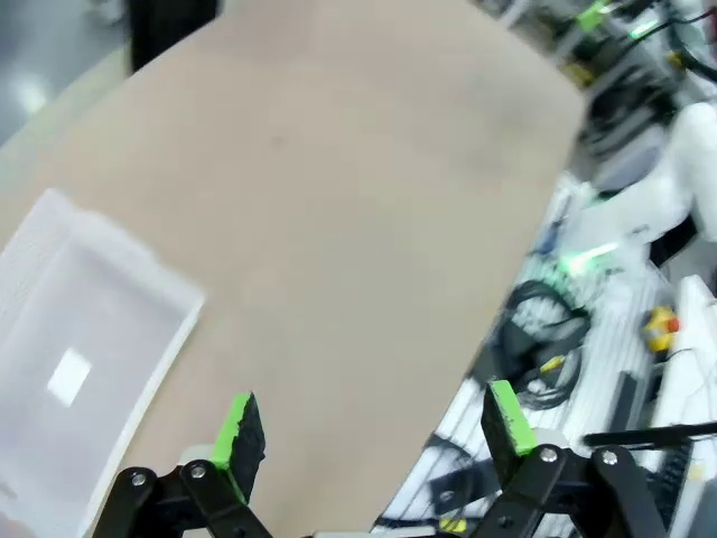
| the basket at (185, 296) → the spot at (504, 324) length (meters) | 0.50 |
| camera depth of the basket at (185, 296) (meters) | 0.39 |
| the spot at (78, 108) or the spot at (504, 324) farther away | spot at (78, 108) |
